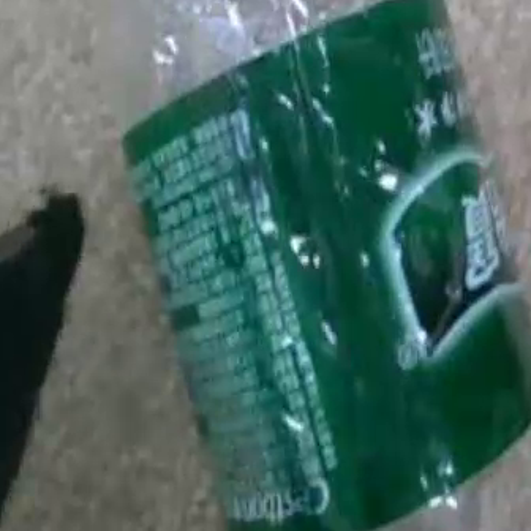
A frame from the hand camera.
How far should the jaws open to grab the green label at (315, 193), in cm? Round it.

Approximately 5cm

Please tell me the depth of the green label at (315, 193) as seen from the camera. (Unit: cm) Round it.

Approximately 11cm

